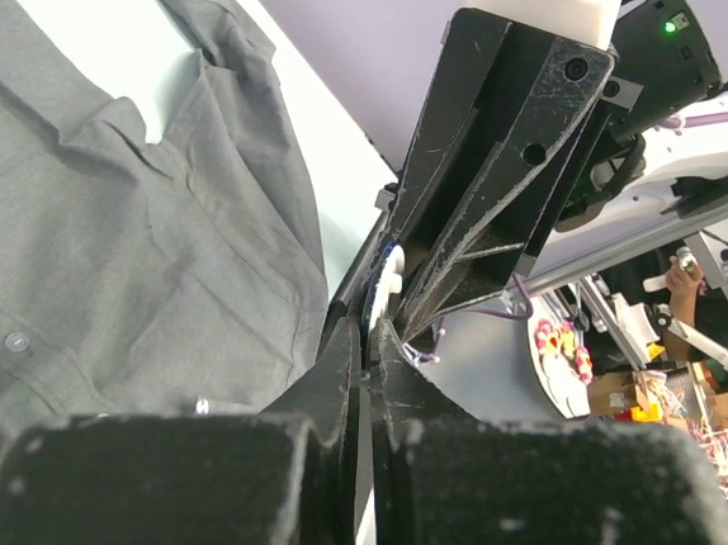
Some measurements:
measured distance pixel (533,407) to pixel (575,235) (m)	0.283
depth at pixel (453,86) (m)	0.186
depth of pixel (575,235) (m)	0.787
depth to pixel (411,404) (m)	0.084
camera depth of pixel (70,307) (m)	0.322
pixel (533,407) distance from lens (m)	0.777
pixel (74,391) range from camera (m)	0.299
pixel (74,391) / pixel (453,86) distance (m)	0.276
